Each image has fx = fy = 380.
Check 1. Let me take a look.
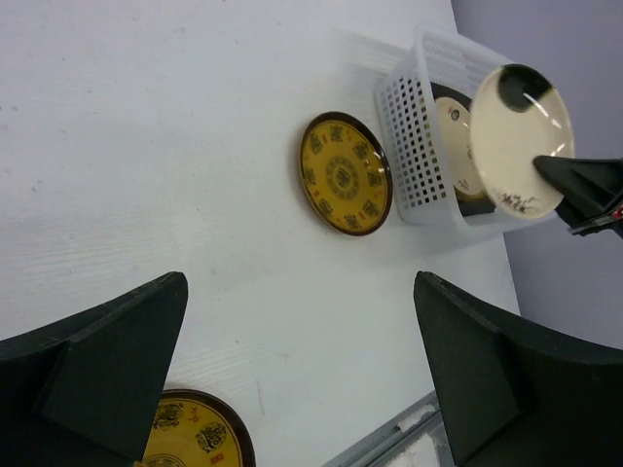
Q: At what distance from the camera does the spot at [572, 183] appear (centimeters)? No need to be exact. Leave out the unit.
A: 40
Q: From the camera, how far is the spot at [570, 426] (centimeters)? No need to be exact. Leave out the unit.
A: 6
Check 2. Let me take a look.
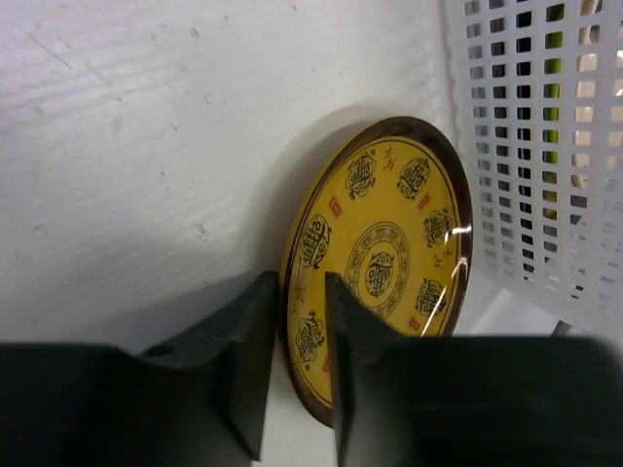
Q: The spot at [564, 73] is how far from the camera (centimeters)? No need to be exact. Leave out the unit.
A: 16
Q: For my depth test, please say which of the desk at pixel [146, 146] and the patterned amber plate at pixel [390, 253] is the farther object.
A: patterned amber plate
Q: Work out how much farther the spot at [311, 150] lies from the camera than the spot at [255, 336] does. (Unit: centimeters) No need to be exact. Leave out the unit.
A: 3
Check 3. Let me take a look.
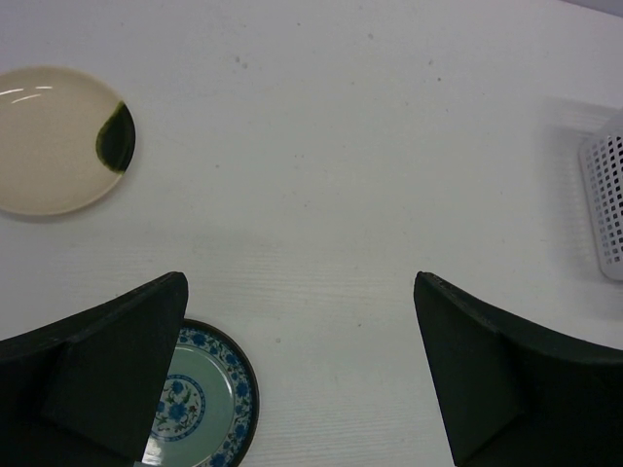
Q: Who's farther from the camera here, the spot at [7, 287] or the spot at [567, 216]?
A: spot at [567, 216]
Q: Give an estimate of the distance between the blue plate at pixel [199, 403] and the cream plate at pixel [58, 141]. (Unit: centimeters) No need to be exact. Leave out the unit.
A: 27
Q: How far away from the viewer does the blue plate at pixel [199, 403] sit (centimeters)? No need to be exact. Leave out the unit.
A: 33
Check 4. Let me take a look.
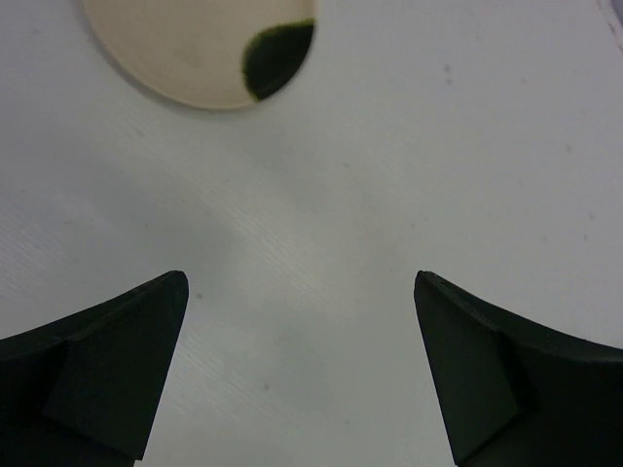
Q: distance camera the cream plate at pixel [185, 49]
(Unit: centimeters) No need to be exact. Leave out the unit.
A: 25
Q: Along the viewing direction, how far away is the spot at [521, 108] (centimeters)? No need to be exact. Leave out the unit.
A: 39
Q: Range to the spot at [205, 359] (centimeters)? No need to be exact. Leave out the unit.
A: 28
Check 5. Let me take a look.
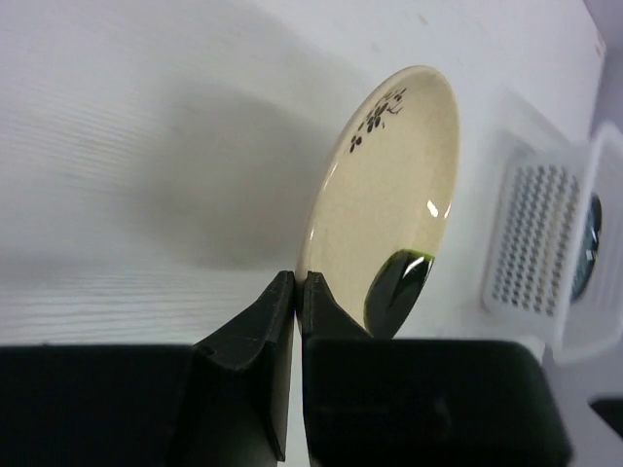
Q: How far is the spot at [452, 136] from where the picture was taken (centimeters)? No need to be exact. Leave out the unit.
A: 22
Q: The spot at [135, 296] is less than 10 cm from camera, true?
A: No
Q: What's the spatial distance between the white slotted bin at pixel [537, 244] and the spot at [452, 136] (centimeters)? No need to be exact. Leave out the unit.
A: 28
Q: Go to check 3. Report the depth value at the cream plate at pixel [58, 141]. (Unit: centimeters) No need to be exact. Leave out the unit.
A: 35
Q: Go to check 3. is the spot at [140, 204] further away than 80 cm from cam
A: No
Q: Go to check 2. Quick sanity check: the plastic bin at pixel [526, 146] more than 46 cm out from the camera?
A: No
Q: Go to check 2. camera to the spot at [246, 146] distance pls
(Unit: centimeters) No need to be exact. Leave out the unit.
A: 12
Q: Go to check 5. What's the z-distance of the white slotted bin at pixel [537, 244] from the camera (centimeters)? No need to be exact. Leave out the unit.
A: 43
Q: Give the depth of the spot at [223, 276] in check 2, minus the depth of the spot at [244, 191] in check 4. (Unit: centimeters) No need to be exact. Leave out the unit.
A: -16
